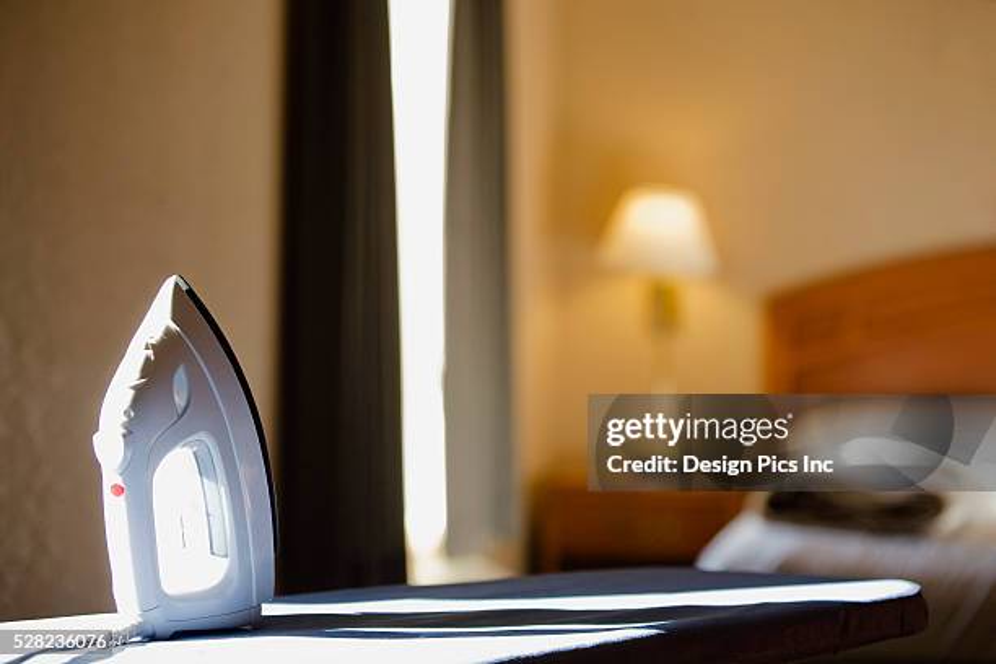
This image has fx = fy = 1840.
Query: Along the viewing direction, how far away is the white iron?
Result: 1.43 m
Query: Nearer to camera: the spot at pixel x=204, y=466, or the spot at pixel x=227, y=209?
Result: The spot at pixel x=204, y=466
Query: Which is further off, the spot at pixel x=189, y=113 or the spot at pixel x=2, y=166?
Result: The spot at pixel x=189, y=113
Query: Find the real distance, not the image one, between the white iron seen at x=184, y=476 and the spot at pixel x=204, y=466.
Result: 0.02 m
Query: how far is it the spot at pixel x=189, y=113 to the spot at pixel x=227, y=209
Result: 0.12 m
